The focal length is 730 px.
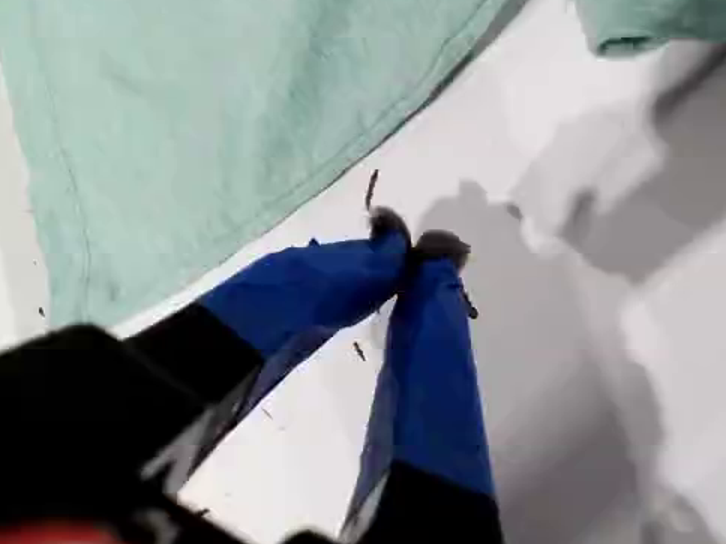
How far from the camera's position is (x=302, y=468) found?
0.822 ft

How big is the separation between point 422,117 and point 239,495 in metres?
0.149

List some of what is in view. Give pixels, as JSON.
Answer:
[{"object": "tshirt", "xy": [227, 75]}]

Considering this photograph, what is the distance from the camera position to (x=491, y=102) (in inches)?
8.15

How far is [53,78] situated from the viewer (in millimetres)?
309

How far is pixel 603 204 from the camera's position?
0.189 meters

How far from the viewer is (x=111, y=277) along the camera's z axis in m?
0.295

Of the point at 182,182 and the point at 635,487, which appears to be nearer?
the point at 635,487

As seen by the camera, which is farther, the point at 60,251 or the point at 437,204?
the point at 60,251

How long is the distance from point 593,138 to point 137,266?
17.8 cm

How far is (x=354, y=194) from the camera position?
0.233 metres

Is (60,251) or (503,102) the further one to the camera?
(60,251)

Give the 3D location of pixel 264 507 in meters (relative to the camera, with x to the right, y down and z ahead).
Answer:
(-0.035, 0.084, 0.260)

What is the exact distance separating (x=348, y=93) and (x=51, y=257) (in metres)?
0.160

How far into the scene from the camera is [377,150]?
22.7cm

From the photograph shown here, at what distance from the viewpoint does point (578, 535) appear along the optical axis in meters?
0.199

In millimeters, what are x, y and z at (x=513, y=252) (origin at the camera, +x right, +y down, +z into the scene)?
(43, -6, 206)

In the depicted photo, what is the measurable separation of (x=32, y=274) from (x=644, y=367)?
0.837 feet
